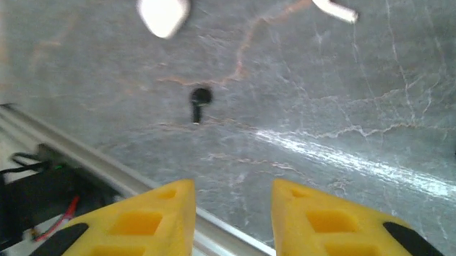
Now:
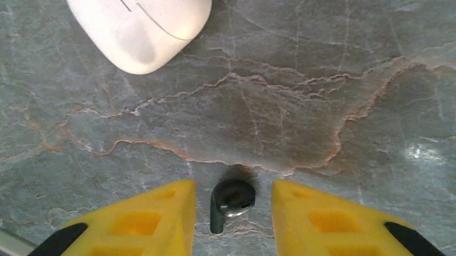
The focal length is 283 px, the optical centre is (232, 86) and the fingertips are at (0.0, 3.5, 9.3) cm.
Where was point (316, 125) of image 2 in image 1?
[231, 54]
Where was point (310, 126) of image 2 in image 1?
[229, 55]
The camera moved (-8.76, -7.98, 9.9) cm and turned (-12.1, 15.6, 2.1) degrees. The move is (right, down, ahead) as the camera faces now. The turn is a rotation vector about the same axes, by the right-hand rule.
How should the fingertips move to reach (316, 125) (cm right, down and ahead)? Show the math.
Same point in image 1: (231, 54)
Lens distortion: small
Corrected for the turn = (231, 54) rotated by (12.1, -15.6, -2.1) degrees = (147, -10)
Disparity in x = 147 - 316 = -169 px
Pixels from centre = 147 - 232 = -85 px
Depth = (focal length · move right - pixels from centre · move ahead) / disparity = (283 · (-8.76) - (-85) · 9.9) / (-169) = (-2479.08 - (-841.5)) / (-169) = -1637.58 / (-169) = 9.7 cm
Right of the camera = (x - centre x) · depth / focal length = (316 - 232) · 9.7 / 283 = 2.9 cm
Down from the camera = (y - centre y) · depth / focal length = (125 - 86) · 9.7 / 283 = 1.3 cm
From the fingertips = (right, down, depth) - fingertips = (2.9, 1.3, 9.7) - (0.0, 3.5, 9.3) = (2.9, -2.2, 0.4) cm
Would the fingertips close on that exact spot? maybe
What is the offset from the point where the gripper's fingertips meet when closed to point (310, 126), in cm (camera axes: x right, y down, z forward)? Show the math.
Same point in image 1: (229, 55)
Lens distortion: small
Corrected for the turn = (229, 55) rotated by (12.1, -15.6, -2.1) degrees = (145, -9)
Disparity in x = 145 - 310 = -165 px
Pixels from centre = 145 - 232 = -87 px
Depth = (focal length · move right - pixels from centre · move ahead) / disparity = (283 · (-8.76) - (-87) · 9.9) / (-165) = (-2479.08 - (-861.3)) / (-165) = -1617.78 / (-165) = 9.8 cm
Right of the camera = (x - centre x) · depth / focal length = (310 - 232) · 9.8 / 283 = 2.7 cm
Down from the camera = (y - centre y) · depth / focal length = (126 - 86) · 9.8 / 283 = 1.4 cm
From the fingertips = (right, down, depth) - fingertips = (2.7, 1.4, 9.8) - (0.0, 3.5, 9.3) = (2.7, -2.1, 0.5) cm
Would the fingertips close on that exact spot? maybe
